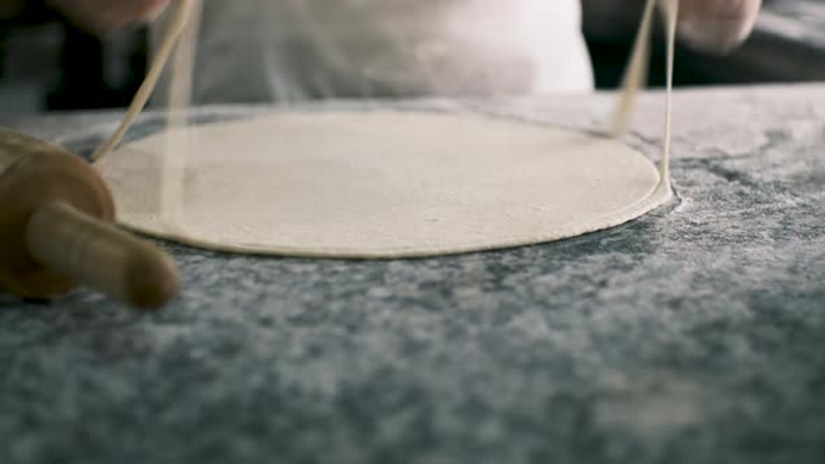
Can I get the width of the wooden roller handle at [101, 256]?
about 1.1 inches
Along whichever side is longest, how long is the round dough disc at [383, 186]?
about 13.2 inches
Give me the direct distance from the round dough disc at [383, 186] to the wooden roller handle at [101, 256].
about 10.1 inches
